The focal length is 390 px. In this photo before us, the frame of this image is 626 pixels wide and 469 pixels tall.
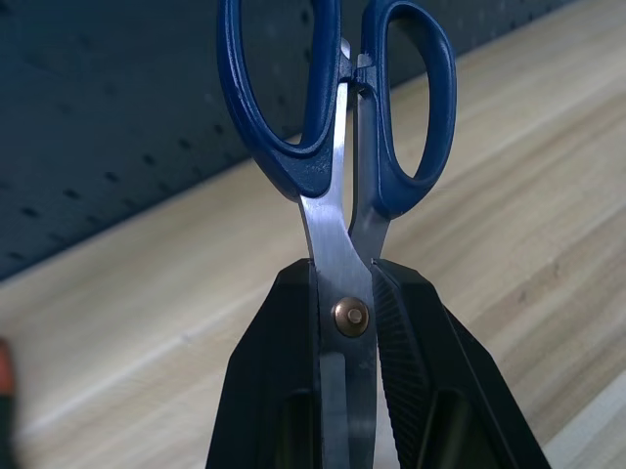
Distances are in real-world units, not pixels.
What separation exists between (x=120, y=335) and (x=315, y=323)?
7.18 inches

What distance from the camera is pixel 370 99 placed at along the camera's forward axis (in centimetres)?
10.9

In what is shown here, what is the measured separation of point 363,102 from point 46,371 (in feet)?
0.708

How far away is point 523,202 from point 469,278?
0.067 metres

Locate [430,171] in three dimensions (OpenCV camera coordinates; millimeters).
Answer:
(35, -19, 115)

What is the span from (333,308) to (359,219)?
27mm

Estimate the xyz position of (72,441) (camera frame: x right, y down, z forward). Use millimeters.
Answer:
(-116, 100, 185)

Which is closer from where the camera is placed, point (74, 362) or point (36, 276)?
point (74, 362)

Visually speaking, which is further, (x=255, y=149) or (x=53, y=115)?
(x=53, y=115)

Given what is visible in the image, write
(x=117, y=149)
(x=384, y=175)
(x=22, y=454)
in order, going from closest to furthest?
(x=384, y=175)
(x=22, y=454)
(x=117, y=149)

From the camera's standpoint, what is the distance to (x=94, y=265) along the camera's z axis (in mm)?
241

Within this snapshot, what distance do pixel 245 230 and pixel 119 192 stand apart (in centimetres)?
8.4

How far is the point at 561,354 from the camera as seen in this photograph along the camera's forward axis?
0.184m

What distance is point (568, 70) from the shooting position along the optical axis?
12.09 inches

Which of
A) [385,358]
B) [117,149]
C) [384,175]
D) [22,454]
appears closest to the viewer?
[385,358]

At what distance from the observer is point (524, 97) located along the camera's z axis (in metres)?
0.292

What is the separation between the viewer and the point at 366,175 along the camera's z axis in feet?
0.351

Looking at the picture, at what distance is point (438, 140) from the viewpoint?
0.400 ft

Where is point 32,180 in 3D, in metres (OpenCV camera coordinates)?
(-0.155, -0.031, 0.211)

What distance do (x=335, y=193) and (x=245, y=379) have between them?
52 millimetres

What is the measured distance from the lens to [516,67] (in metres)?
0.316

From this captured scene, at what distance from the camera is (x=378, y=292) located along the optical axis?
0.090 meters
